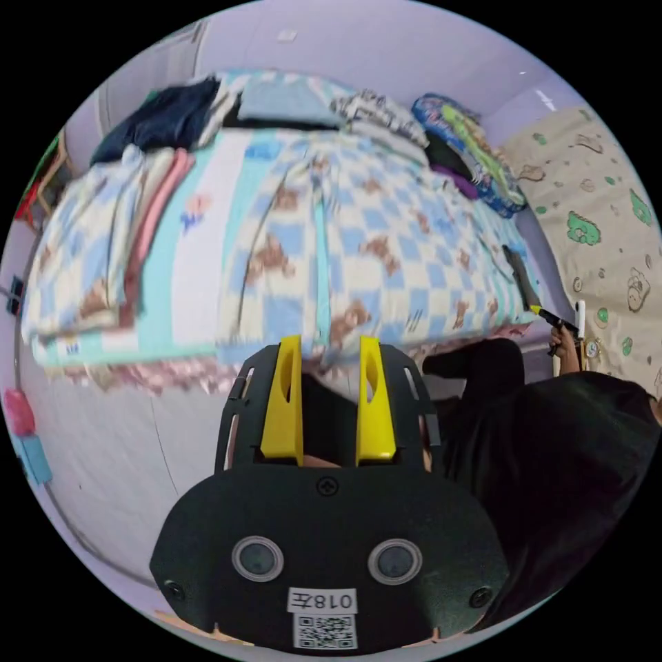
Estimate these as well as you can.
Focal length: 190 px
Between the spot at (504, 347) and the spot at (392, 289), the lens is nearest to the spot at (392, 289).
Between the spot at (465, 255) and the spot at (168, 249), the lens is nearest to the spot at (168, 249).
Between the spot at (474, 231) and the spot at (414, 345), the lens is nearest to the spot at (414, 345).
